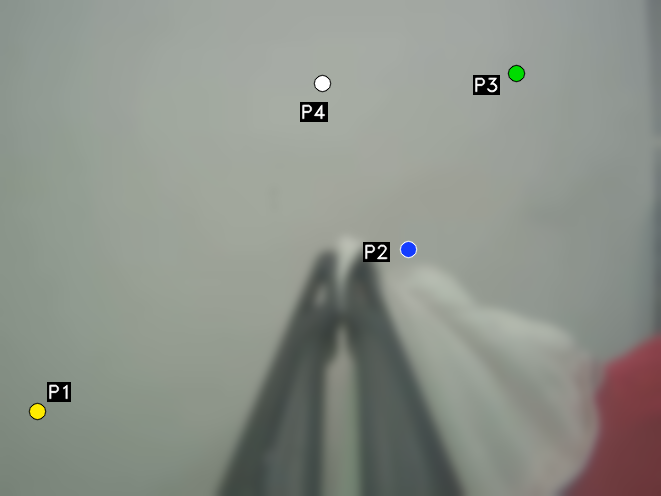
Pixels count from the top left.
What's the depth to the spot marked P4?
About 25.5 in.
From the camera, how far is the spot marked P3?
About 30.0 in.
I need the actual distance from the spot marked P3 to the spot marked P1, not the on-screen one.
About 44.8 in.
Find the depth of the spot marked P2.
About 27.2 in.
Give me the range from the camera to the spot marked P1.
About 20.7 in.
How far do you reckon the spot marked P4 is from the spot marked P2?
About 14.6 in.
